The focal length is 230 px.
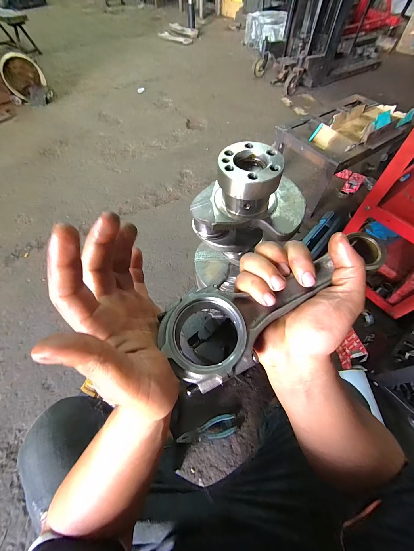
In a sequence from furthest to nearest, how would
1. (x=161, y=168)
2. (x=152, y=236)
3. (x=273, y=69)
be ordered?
1. (x=273, y=69)
2. (x=161, y=168)
3. (x=152, y=236)

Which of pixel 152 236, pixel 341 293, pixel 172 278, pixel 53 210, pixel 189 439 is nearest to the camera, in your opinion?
pixel 341 293

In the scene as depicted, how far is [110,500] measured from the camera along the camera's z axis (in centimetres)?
22.1

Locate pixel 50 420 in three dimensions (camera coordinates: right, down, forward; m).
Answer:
(-0.245, 0.227, 0.356)

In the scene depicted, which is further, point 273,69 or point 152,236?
point 273,69

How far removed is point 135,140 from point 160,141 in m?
0.187

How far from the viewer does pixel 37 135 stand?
172.7 cm

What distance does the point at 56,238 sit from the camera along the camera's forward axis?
0.438ft

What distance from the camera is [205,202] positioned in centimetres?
32.8

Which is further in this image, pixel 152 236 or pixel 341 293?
pixel 152 236

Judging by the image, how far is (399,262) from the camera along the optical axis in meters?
0.891

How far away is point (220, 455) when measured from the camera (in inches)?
27.89

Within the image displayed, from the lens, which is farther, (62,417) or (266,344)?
(62,417)

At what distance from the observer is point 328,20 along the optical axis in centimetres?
169.7

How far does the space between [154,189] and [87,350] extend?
4.553 feet

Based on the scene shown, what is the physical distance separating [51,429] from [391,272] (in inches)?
45.28

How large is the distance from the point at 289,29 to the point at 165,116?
137.5cm

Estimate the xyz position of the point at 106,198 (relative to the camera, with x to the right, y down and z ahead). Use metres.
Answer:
(-0.589, -0.449, 1.334)

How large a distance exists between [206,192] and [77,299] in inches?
9.90

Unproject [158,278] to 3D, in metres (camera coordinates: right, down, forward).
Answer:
(-0.224, 0.015, 1.043)

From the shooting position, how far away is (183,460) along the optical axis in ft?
2.302

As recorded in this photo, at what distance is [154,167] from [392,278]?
4.659ft

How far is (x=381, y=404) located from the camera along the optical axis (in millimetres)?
713
